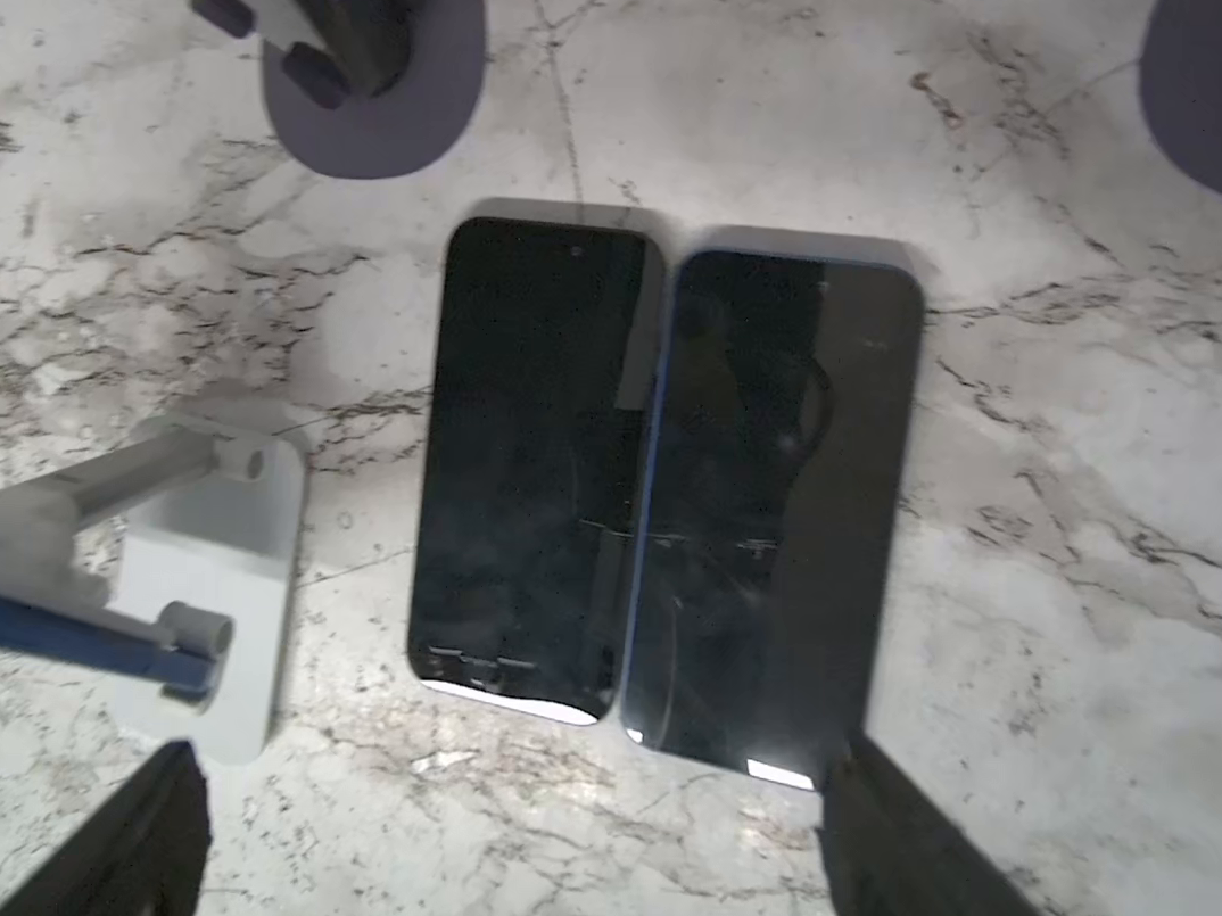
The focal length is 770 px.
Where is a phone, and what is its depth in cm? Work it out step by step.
Pixel: (552, 293)
Endpoints: (510, 706), (560, 224)
Size in the image = √((560 - 510)² + (706 - 224)²) = 485 px
Actual size ≈ 14.5 cm
Depth = focal length × actual size / size in the image = 770 × 14.5 / 485 = 23.0 cm
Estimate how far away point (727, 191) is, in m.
0.236
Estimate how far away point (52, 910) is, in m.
0.068
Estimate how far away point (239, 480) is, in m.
0.249
